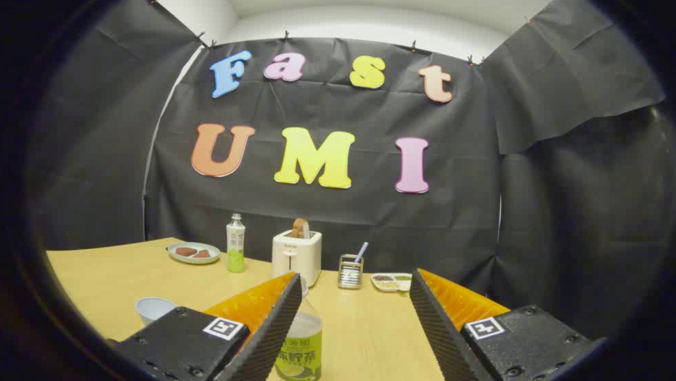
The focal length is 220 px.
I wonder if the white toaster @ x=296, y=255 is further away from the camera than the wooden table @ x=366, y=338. yes
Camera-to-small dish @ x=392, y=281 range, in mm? Somewhere near 625 mm.
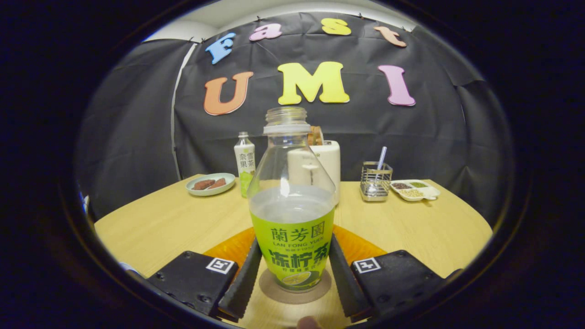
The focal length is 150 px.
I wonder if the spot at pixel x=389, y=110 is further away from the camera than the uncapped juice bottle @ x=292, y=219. yes
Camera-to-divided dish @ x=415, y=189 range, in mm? Somewhere near 360 mm.
